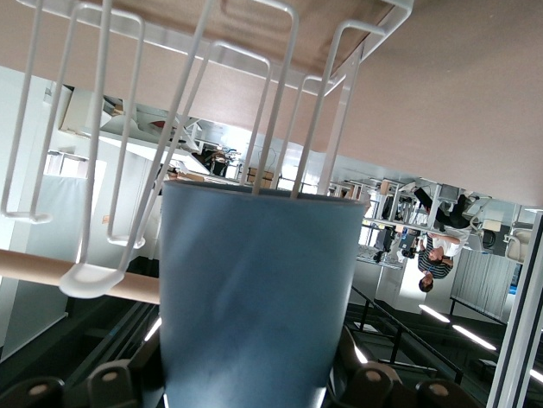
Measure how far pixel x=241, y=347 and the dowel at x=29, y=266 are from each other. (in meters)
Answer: around 0.139 metres
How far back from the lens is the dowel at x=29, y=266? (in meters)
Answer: around 0.174 metres
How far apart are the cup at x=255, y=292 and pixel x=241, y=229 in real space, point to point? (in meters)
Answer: around 0.019 metres
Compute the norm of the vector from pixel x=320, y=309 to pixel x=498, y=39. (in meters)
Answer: around 0.163 metres
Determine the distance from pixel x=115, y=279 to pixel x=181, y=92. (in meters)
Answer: around 0.099 metres
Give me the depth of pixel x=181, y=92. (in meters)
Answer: around 0.177 metres
